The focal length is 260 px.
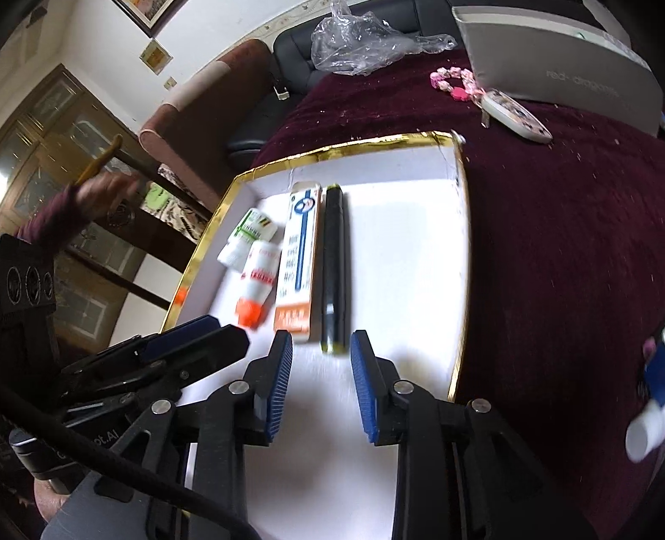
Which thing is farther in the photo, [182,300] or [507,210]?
[182,300]

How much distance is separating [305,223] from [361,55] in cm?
36.1

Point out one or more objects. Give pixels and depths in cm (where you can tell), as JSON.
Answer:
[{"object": "dark red tablecloth", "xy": [564, 249]}, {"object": "orange cap", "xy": [250, 313], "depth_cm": 19.6}, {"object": "pink bead keychain", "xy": [468, 81], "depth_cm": 21.6}, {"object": "long ointment box", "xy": [297, 257], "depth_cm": 19.5}, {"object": "gold-rimmed white tray", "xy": [461, 266]}, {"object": "grey box", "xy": [556, 59]}]

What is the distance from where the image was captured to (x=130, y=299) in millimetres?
2084

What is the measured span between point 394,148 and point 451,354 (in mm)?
158

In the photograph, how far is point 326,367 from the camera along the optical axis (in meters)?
0.163

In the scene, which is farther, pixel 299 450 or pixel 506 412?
pixel 299 450

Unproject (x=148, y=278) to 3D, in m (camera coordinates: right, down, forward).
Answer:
(-1.752, 0.071, 2.034)

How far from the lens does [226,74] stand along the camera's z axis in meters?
0.980

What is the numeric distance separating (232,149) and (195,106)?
29.2 centimetres

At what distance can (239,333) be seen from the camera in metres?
0.120

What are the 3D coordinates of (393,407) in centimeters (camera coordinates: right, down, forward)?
(2.0, 4.5, 7.5)

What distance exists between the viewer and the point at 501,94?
0.181 meters

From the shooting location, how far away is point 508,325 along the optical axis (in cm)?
12.6

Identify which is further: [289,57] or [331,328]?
[289,57]

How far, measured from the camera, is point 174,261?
0.741 metres

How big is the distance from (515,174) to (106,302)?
3.147 metres

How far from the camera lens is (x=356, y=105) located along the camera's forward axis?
0.315 m
